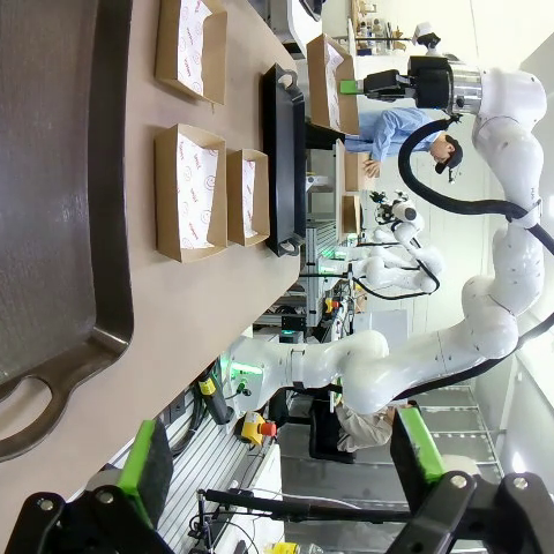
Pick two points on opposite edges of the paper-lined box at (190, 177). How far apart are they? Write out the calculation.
Physical size ≈ 15.7 cm
Edges: (189, 126), (192, 261)
Apparent size = √((192 − 189)² + (261 − 126)²) = 135 px
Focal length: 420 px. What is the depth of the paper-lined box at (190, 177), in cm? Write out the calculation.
Depth = focal length × physical size / apparent size = 420 × 15.7 / 135 = 48.8 cm
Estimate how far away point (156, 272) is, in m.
0.43
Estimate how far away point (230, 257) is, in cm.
65.1
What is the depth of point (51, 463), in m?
0.26
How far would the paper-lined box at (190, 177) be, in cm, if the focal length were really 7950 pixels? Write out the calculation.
Depth = focal length × physical size / apparent size = 7950 × 15.7 / 135 = 924.6 cm
